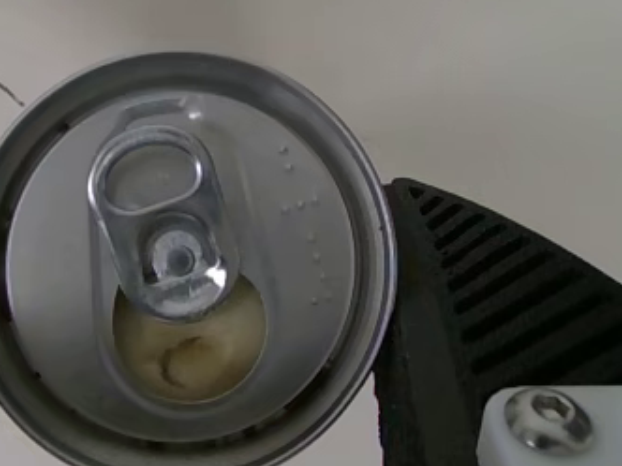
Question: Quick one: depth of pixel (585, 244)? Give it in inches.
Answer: 10.7

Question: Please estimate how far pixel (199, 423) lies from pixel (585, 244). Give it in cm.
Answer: 21.1

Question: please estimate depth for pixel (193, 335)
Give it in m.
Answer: 0.092

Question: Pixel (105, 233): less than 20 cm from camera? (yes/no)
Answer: Yes

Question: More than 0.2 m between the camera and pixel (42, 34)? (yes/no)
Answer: Yes

